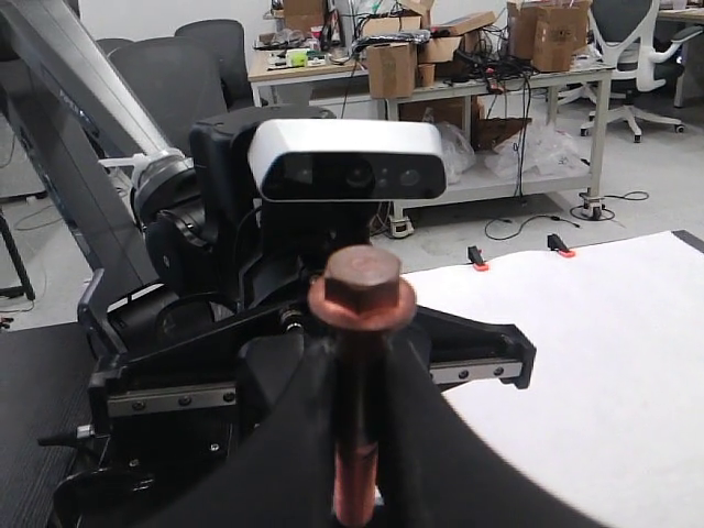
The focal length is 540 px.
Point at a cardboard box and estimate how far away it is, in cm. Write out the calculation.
Pixel: (389, 24)
Edge pixels: (362, 27), (420, 22)
Apparent size = √((420 - 362)² + (27 - 22)²) = 58 px
Actual size ≈ 26.2 cm
Distance from the camera = focal length × actual size / apparent size = 540 × 26.2 / 58 = 243.9 cm
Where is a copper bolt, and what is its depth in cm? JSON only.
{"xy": [363, 297], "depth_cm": 9.3}
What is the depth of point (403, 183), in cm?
19.2
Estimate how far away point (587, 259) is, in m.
0.759
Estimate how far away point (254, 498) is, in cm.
6.7
